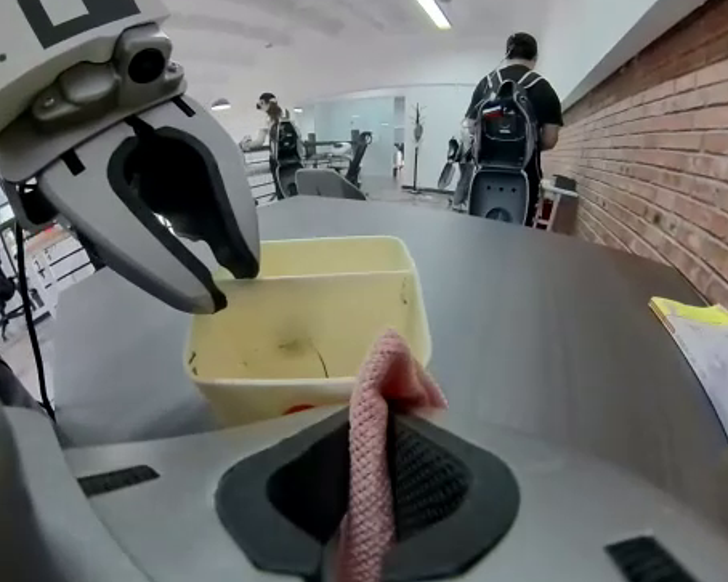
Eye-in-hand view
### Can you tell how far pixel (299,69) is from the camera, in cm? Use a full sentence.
The z-distance from the camera to pixel (299,69) is 397.8 cm.

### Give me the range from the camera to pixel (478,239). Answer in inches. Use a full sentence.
Pixel (478,239) appears at a camera distance of 18.0 in.

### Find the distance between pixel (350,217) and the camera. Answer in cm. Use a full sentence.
Seen from the camera, pixel (350,217) lies at a depth of 60.5 cm.

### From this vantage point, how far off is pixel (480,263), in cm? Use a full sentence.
The range from the camera to pixel (480,263) is 36.5 cm.

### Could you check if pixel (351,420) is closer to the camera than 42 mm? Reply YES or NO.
NO

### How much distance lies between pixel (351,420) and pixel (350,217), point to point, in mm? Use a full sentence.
Between pixel (351,420) and pixel (350,217), the distance is 574 mm.

